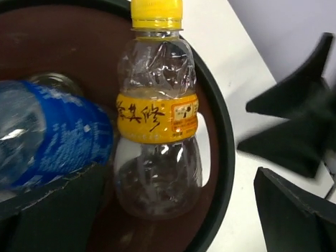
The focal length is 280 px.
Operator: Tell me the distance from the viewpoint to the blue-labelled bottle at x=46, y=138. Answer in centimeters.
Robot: 15.5 cm.
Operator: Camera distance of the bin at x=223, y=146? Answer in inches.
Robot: 8.4 in.
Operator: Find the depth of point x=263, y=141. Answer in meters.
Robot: 0.251 m.
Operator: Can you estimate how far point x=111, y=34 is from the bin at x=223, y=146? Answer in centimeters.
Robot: 11.9 cm.
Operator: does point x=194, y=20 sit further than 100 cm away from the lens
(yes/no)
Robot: No.
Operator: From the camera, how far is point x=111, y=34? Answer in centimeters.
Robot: 21.9 cm.
